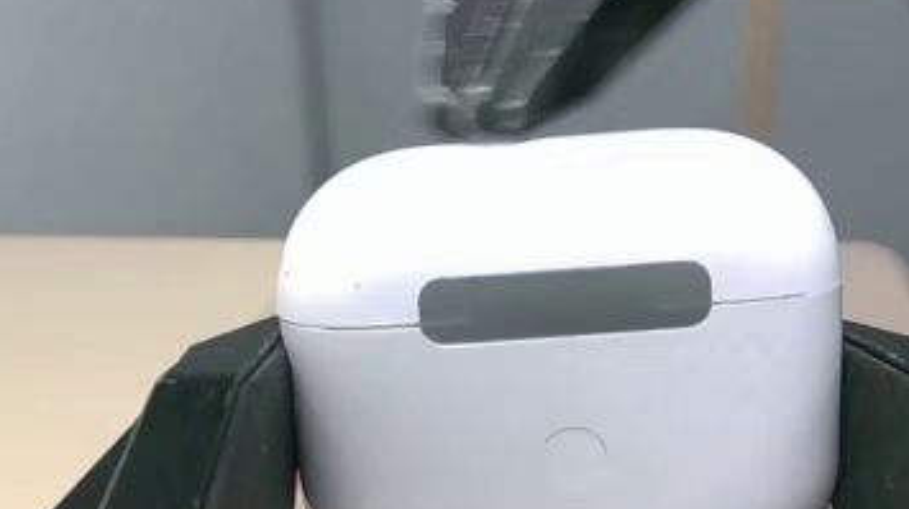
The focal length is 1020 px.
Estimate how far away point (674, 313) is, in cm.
8.8
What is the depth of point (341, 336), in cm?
8.8
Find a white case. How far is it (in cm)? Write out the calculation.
Pixel: (559, 354)
Opposite edges: (296, 391), (840, 350)
Span in the image = √((840 - 296)² + (391 - 350)²) = 546 px
Physical span ≈ 4.9 cm
Distance = focal length · physical span / span in the image = 1020 · 4.9 / 546 = 9.2 cm
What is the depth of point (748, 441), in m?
0.09
